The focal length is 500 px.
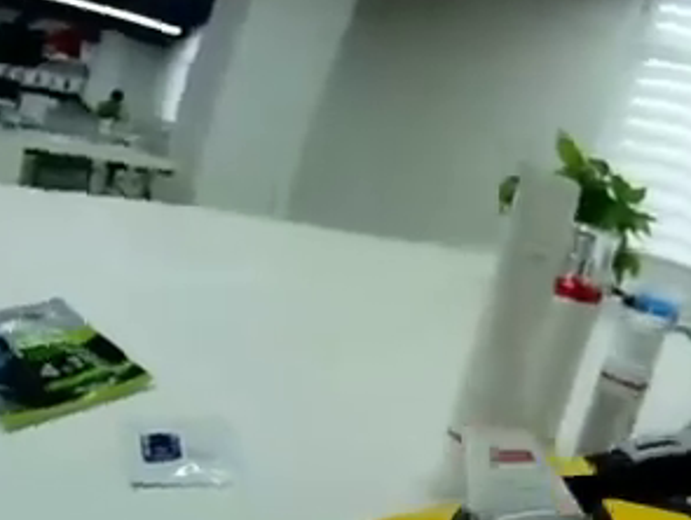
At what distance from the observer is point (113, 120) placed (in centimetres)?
472.8

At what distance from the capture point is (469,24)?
10.343 ft

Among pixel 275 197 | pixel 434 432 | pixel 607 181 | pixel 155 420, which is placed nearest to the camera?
pixel 155 420

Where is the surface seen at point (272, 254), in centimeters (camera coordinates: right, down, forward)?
(-12.5, -1.0, 84.3)

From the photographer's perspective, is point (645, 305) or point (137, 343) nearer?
point (137, 343)

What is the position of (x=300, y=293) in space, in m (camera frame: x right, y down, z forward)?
(-0.057, 0.042, 0.631)

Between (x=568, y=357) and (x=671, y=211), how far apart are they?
7.699ft

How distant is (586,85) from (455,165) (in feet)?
3.206

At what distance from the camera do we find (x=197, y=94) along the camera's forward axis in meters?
2.898

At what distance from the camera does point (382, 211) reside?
11.602 feet

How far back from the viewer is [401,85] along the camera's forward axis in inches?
139.58

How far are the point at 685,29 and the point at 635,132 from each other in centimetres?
70.7

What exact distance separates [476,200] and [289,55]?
147.2cm

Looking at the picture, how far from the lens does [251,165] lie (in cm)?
291.5

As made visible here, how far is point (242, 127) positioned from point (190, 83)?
0.624 m

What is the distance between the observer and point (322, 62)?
2972 mm

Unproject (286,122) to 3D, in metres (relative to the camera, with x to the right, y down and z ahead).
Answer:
(-0.395, -0.819, 2.974)

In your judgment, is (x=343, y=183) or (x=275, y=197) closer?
(x=275, y=197)

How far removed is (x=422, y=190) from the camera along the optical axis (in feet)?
10.762

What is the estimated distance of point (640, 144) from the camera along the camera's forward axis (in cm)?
224.2

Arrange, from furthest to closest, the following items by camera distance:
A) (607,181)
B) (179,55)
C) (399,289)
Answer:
(179,55) > (607,181) > (399,289)

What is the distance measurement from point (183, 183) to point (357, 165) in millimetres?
1454

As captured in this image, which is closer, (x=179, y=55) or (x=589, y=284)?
(x=589, y=284)
